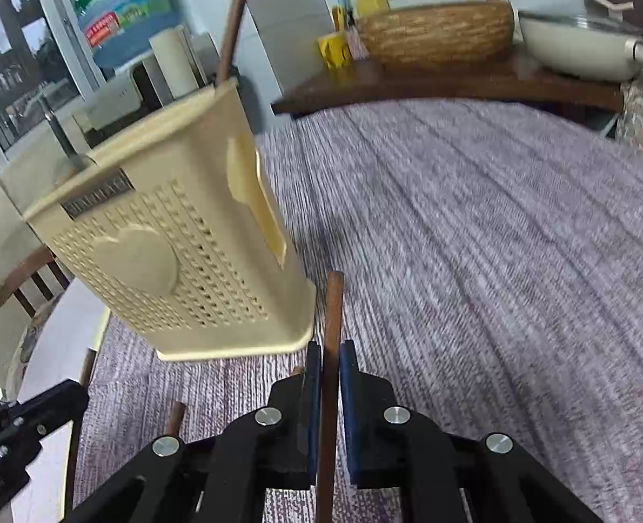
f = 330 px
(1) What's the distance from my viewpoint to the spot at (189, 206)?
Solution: 13.4 cm
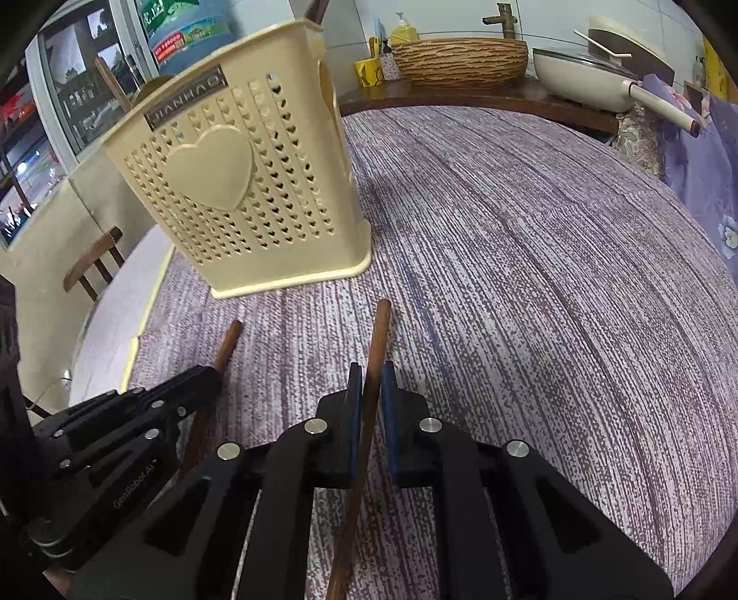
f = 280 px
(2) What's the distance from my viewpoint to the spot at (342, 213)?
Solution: 15.5 cm
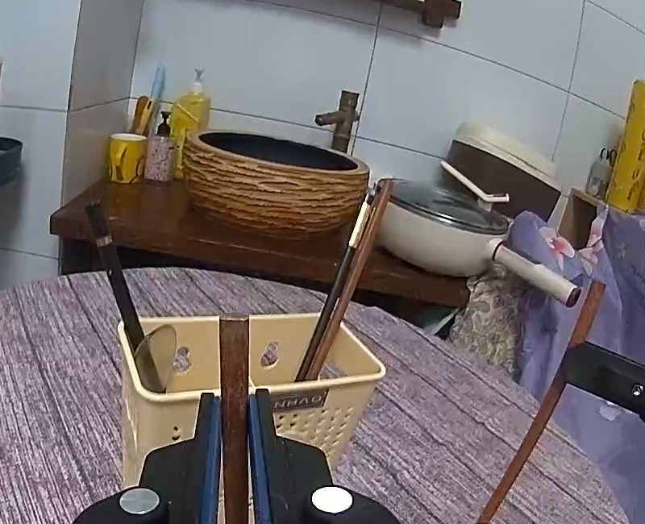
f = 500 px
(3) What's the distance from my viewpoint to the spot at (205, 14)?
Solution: 109.9 cm
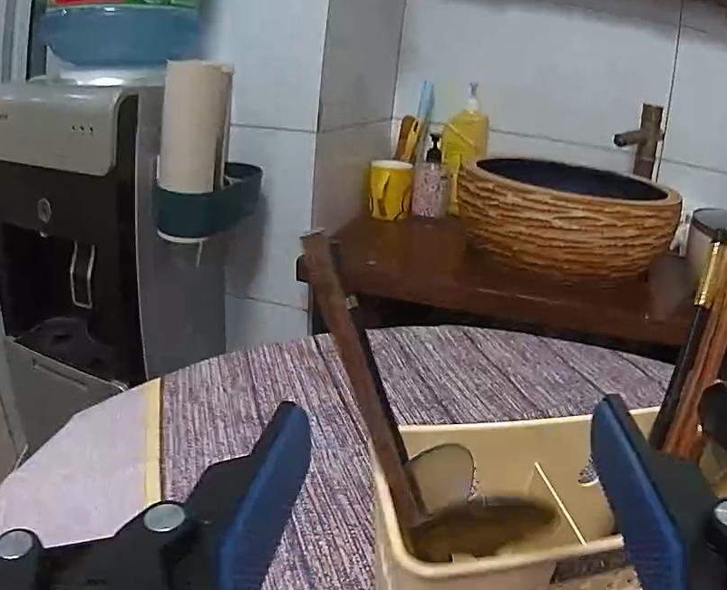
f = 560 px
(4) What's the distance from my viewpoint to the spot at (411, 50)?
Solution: 111.5 cm
